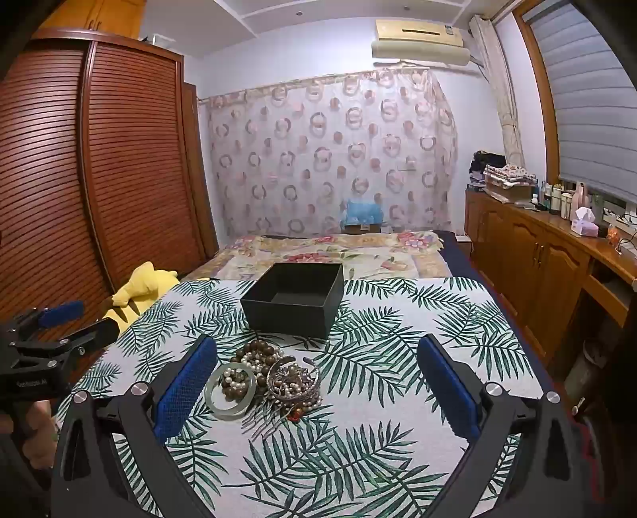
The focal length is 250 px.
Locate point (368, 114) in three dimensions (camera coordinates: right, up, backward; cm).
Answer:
(44.5, 135.3, -180.6)

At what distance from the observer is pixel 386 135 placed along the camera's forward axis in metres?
1.857

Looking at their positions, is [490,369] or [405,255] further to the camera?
[405,255]

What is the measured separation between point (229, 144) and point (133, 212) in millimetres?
1519

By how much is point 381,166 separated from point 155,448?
88.80 inches

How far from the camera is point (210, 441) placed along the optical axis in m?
0.196

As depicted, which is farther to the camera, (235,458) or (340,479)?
(235,458)

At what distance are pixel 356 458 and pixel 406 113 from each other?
2.296 metres

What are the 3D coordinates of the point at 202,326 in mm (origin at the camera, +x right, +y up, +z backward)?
(-200, -101, -387)

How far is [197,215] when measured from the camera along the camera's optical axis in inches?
55.70

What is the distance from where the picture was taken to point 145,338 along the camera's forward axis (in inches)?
14.17

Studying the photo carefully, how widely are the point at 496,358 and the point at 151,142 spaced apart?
1528 millimetres

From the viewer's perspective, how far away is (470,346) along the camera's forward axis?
0.891ft

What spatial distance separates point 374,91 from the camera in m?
1.696

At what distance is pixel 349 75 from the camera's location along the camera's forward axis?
5.467 feet

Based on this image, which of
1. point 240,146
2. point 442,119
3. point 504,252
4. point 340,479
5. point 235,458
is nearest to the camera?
point 340,479

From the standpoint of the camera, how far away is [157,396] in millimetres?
64
